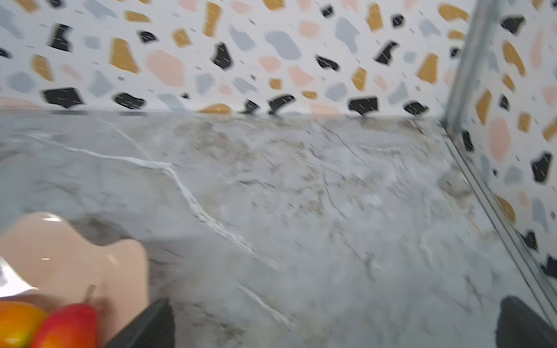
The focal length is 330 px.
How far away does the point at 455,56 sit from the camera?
50.2 centimetres

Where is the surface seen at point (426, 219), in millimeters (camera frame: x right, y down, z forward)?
(181, 52, 389)

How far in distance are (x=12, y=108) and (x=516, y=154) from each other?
780 mm

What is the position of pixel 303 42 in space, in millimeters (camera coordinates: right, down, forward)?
(42, -198, 510)

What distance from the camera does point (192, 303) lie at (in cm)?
33.7

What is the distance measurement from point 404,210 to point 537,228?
179mm

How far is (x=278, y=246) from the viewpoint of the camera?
37.5 cm

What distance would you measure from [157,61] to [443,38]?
0.47m

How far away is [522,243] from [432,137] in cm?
18.6

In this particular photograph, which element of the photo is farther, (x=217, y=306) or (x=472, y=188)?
(x=472, y=188)

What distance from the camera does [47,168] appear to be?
476mm

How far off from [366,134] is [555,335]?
0.46 metres

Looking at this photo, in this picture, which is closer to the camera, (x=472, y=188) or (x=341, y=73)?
(x=472, y=188)

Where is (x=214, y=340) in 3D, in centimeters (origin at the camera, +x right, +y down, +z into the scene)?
(-4.9, 12.8, 31.3)

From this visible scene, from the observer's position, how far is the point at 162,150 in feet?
1.63

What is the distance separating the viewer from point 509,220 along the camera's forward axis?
44.2 centimetres

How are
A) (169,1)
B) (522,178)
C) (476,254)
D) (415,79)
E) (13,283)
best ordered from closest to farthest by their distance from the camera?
1. (13,283)
2. (476,254)
3. (522,178)
4. (169,1)
5. (415,79)

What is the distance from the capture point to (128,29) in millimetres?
520

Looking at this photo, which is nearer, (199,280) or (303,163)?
(199,280)

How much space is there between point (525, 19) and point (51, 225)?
1.890 feet

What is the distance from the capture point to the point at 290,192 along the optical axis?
1.412 feet

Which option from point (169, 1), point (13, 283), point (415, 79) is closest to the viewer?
point (13, 283)

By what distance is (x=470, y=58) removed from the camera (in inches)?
19.01
